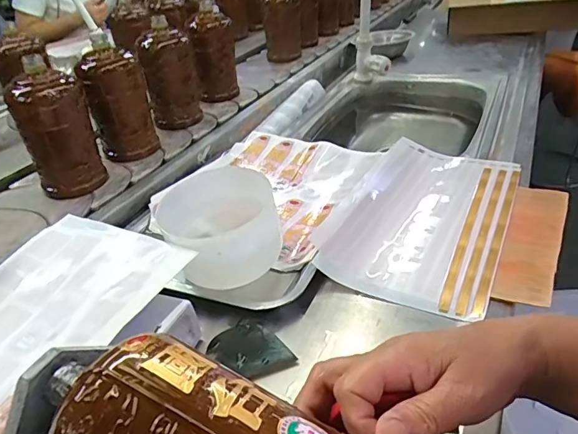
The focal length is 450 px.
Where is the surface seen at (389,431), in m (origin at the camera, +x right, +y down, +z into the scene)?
(0.050, 0.107, 0.224)

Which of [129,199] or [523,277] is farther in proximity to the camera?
[129,199]

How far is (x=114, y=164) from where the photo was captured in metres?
0.732

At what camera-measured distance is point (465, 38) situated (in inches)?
57.42

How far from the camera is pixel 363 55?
3.493ft

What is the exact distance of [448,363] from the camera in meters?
0.245

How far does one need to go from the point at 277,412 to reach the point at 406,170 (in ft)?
1.576

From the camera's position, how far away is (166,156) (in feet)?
2.417

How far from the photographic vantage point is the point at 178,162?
717 millimetres

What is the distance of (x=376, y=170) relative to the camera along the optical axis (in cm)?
63.5

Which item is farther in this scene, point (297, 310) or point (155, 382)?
point (297, 310)

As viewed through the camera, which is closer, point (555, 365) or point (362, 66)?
point (555, 365)

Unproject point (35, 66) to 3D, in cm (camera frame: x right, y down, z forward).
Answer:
(-32.6, -19.3, 59.2)

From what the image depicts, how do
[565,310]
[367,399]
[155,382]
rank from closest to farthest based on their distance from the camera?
[155,382], [367,399], [565,310]

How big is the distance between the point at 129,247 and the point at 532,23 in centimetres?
137.4

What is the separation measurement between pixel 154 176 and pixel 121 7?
594 mm

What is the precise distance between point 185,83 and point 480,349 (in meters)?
0.716

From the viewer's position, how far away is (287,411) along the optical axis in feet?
0.743

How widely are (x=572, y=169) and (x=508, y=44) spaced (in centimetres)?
94.8

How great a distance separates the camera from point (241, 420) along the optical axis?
0.672 feet

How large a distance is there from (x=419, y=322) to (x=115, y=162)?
0.543 meters

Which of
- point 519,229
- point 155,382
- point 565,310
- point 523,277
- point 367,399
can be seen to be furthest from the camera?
point 565,310

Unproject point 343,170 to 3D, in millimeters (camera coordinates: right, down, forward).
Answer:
(79, -66, 655)
